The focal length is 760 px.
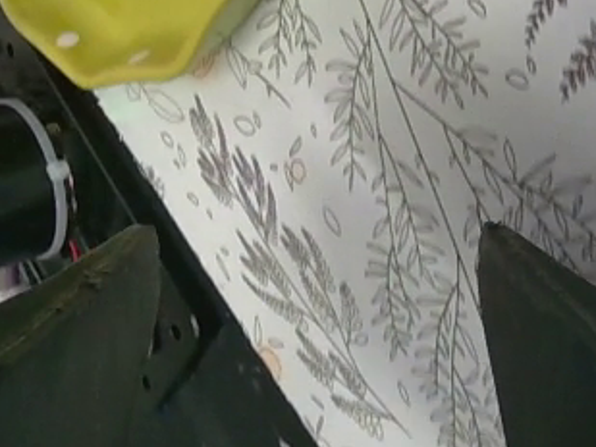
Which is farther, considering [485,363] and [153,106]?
[153,106]

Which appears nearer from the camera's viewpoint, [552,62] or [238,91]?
[552,62]

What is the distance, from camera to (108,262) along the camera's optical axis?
0.124 metres

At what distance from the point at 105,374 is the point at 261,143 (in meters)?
0.105

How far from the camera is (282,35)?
0.193 m

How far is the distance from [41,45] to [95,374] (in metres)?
0.159

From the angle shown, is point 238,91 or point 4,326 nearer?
point 4,326

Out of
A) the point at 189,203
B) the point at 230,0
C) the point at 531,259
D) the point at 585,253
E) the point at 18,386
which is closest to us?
the point at 18,386

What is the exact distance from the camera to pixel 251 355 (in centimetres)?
24.5

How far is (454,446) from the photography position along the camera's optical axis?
188mm

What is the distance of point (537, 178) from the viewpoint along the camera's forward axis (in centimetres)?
14.9

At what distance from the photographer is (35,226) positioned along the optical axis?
11.08 inches

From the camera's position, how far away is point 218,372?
26.3 cm

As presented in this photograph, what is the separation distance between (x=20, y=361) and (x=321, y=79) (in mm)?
118

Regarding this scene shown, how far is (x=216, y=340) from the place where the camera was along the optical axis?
25.9cm

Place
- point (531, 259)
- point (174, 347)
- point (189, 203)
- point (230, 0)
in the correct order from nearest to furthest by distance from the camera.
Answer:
point (531, 259) → point (230, 0) → point (189, 203) → point (174, 347)

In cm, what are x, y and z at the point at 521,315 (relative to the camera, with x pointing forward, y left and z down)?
(11.9, -3.5, 1.4)

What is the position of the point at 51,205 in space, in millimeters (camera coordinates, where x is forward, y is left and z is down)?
(283, 91, -7)

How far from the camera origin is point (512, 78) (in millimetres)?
147

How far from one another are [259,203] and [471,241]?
7.3 cm

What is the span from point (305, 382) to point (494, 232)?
0.103 meters

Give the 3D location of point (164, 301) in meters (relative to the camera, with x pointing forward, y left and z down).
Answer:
(0.269, 0.046, 0.026)

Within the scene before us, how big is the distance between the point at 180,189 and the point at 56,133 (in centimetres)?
6.6
